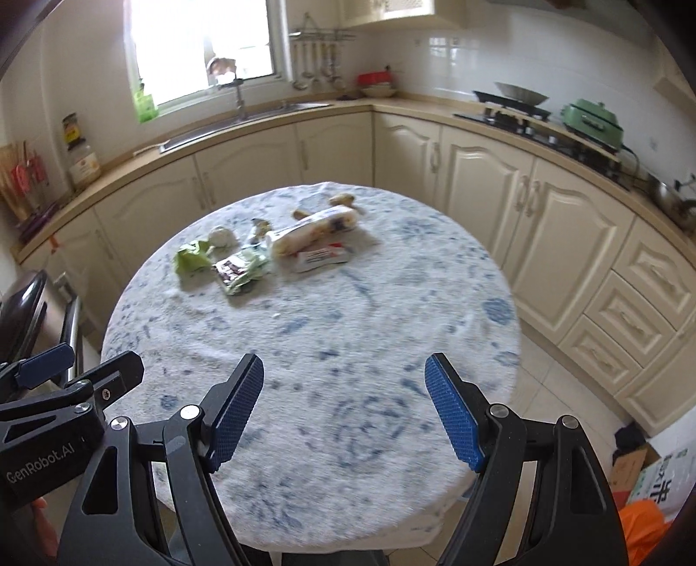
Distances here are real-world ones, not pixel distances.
- Judging from the image, how far is point 356,498 from point 393,460?
- 4.2 cm.
- Calculate the distance from point 385,163 to point 422,74.
- 77.7 cm.
- distance from camera to point 473,354?
- 23.2 cm.
- Give the depth of point 385,163 relative to the camera.
- 124.4 cm.
